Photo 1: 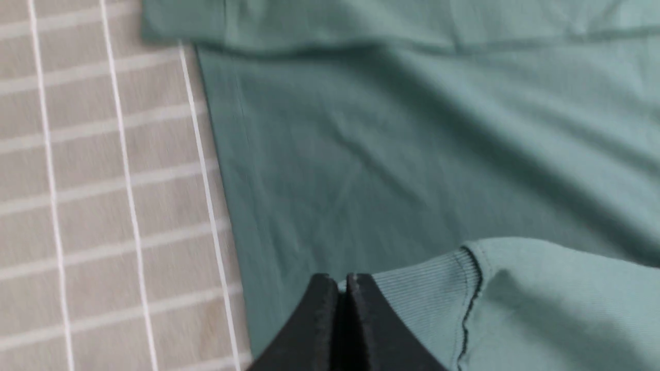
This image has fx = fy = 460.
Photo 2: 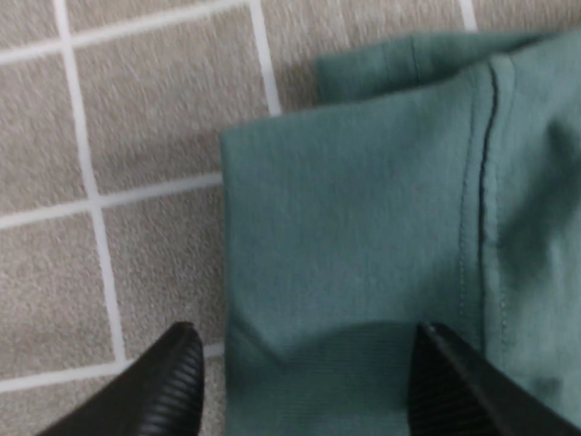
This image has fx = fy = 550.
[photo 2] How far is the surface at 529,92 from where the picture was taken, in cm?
Around 11.8 centimetres.
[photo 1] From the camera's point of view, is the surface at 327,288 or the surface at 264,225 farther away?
the surface at 264,225
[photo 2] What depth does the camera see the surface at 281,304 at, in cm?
The surface at 281,304 sits about 12.1 centimetres away.
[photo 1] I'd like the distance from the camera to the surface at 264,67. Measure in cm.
32.6 centimetres, roughly.
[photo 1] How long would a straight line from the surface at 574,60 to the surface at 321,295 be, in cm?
Around 31.0 centimetres.
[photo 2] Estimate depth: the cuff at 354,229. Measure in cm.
Close to 12.0 centimetres.
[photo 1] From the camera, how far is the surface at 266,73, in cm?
It's 32.5 centimetres away.
